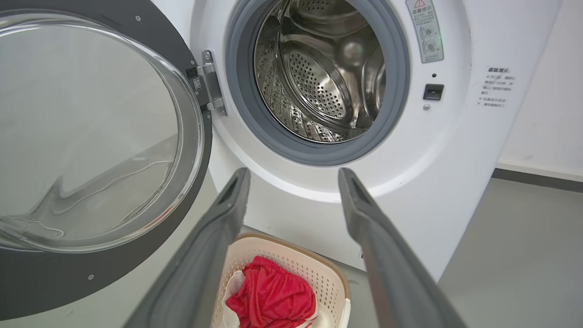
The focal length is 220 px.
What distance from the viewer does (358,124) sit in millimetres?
781

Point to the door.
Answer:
(104, 265)

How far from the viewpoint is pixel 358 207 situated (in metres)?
0.092

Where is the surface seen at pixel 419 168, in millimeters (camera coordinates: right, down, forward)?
(214, 11, 369)

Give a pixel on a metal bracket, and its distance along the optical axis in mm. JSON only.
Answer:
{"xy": [207, 84], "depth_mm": 480}

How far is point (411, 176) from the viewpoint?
38.2 cm

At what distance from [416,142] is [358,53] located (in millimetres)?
442

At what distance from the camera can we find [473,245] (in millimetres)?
639

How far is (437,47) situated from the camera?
0.286 metres

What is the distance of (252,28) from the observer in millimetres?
429

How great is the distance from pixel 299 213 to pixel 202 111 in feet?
1.088

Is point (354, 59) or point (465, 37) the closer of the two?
point (465, 37)

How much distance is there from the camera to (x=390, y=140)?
0.384 meters

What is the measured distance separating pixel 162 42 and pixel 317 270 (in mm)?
552

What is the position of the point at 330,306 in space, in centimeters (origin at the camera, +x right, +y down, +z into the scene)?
(9.2, 32.2, 49.5)

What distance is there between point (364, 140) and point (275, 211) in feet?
1.059

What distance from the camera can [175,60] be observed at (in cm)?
41.6

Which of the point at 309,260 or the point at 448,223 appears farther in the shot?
the point at 309,260
